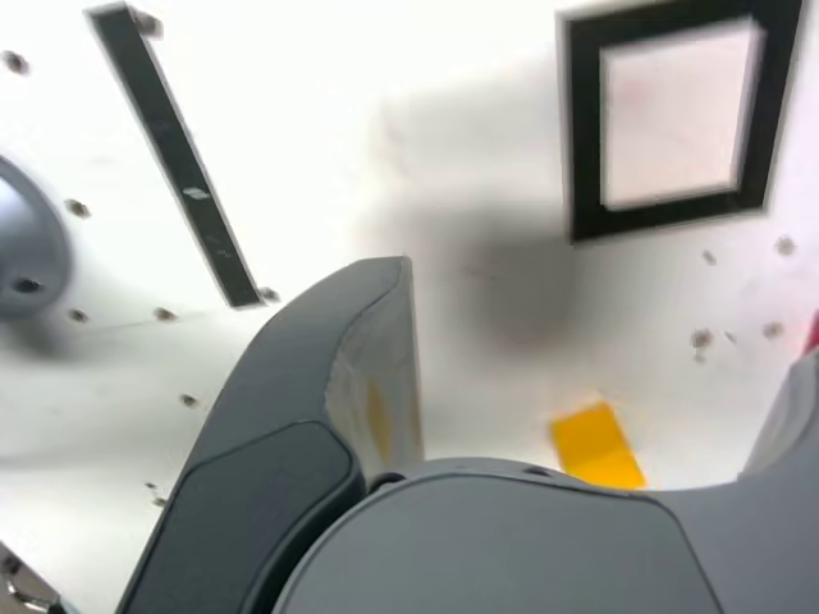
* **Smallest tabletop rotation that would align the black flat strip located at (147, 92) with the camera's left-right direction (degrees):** 78
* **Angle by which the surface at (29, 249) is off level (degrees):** 20
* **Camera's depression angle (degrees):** 57
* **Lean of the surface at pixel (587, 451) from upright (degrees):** 2
